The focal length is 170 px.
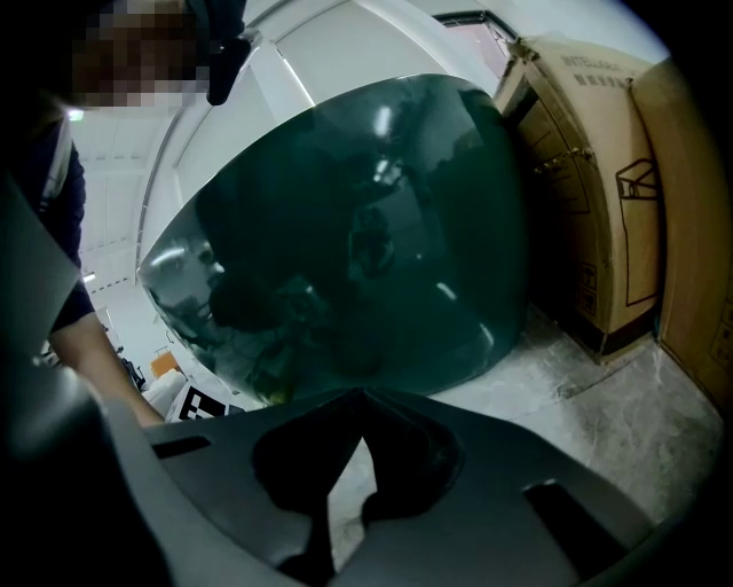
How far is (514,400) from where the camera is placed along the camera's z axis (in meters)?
0.221

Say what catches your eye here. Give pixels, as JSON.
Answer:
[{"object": "bathtub", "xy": [368, 228]}]

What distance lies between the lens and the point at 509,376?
0.882 feet

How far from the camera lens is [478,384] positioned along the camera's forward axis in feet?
0.972
